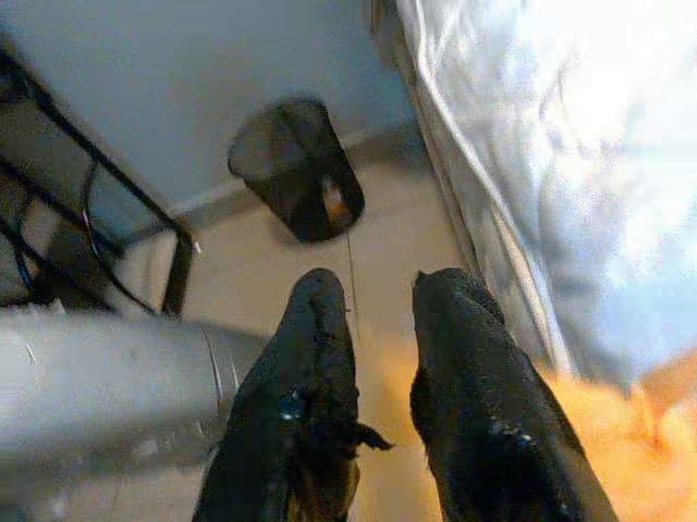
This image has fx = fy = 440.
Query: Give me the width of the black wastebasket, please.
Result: 8.4 inches.
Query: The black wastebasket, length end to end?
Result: 12.9 inches.
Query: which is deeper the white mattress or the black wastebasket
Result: The black wastebasket.
